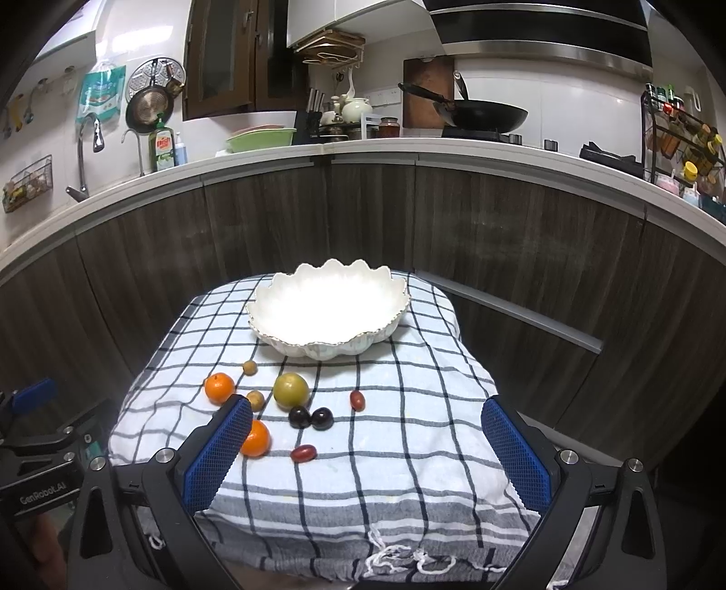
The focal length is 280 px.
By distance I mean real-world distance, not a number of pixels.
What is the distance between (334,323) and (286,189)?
57.2 centimetres

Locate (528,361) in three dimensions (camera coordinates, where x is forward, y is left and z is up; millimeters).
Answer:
(672, -444, -133)

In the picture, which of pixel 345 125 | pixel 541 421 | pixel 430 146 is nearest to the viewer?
pixel 430 146

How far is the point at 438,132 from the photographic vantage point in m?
1.058

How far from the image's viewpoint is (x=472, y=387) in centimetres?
35.8

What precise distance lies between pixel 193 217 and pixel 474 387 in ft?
2.593

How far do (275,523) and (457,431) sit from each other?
0.227 metres

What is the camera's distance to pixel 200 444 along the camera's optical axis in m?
0.070

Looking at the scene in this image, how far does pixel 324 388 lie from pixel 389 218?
1.965ft

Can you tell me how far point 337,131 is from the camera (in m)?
1.255

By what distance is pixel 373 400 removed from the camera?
362 millimetres

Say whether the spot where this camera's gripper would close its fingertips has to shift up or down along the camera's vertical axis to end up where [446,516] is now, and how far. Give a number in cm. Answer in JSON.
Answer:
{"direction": "down", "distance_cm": 16.0}

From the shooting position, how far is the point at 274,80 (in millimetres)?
1088

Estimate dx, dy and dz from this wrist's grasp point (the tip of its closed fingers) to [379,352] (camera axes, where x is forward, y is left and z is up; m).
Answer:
(0.316, -0.018, -0.027)

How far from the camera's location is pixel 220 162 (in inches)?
24.33

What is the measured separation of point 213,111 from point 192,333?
3.693 feet

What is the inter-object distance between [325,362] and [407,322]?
0.171m

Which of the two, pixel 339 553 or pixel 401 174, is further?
pixel 401 174

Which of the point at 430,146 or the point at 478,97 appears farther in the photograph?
the point at 478,97

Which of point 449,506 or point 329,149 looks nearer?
point 449,506

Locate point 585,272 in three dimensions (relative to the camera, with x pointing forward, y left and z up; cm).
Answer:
(47.9, -48.5, 9.0)

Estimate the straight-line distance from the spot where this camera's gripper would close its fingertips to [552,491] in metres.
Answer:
0.092

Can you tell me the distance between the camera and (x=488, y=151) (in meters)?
0.503

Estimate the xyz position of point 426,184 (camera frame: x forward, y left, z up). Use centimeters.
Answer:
(67.9, -15.7, 34.1)

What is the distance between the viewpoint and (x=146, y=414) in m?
0.307

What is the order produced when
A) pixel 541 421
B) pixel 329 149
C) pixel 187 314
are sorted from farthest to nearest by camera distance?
pixel 329 149
pixel 541 421
pixel 187 314

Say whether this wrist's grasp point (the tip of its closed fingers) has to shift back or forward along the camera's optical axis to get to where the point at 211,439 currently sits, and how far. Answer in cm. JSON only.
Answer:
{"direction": "back", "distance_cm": 5.6}
